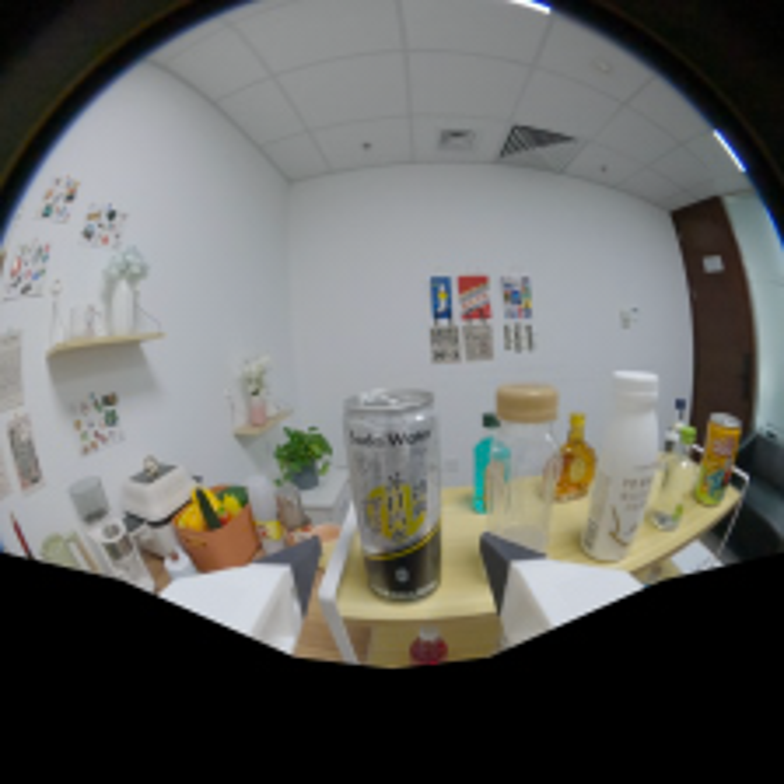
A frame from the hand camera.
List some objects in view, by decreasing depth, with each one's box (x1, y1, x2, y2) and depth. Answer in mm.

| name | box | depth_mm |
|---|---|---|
| green potted plant | [273, 427, 332, 490] | 1339 |
| white flower vase | [248, 396, 266, 427] | 1324 |
| brown basket | [175, 504, 259, 570] | 580 |
| amber glass bottle | [556, 413, 595, 500] | 271 |
| clear glass bottle | [486, 385, 560, 553] | 165 |
| white plastic bottle | [581, 371, 658, 560] | 157 |

